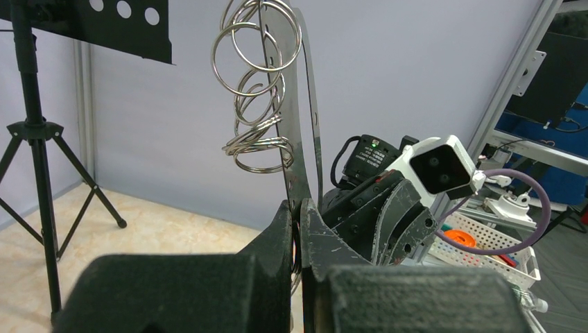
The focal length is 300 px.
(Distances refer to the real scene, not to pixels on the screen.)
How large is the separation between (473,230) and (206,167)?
0.93 metres

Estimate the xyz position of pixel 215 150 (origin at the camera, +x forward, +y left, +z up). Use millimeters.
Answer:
(838, 232, 46)

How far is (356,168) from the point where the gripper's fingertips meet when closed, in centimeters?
20.3

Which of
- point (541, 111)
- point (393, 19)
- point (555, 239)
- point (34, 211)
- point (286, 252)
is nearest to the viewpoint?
point (286, 252)

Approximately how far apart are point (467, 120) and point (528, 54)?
0.18 metres

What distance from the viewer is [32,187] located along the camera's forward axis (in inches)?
28.77

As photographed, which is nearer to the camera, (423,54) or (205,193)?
(423,54)

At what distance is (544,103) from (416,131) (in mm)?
345

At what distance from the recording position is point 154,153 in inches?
33.99

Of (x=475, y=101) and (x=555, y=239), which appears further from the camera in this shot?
(x=555, y=239)

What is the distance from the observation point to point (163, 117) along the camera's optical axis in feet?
2.69

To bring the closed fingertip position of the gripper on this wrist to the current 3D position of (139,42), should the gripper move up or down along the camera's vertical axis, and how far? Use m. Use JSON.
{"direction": "up", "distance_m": 0.204}

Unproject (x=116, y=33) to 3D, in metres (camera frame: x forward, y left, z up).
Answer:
(0.446, 0.275, 0.200)

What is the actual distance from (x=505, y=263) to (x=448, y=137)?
87.8 centimetres

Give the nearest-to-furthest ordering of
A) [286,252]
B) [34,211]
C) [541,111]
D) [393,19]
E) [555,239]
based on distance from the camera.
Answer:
1. [286,252]
2. [393,19]
3. [34,211]
4. [541,111]
5. [555,239]

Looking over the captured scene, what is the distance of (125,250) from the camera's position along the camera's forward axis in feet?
2.21

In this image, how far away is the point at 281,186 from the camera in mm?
861

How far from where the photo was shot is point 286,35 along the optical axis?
11.2 cm

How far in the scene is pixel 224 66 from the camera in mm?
750

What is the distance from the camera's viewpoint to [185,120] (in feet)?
2.68

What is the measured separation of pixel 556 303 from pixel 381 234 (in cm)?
269.7

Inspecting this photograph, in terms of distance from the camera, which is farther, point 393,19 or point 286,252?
point 393,19

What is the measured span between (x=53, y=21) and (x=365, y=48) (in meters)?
0.58

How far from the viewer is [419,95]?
725 millimetres

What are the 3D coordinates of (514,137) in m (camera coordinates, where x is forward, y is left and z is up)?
(0.894, -0.651, 0.089)

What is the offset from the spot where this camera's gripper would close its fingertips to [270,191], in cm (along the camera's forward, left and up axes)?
(72.0, 8.3, -5.2)

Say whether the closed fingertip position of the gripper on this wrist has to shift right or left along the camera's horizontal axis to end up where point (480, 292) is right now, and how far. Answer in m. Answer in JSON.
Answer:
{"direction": "right", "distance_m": 0.019}
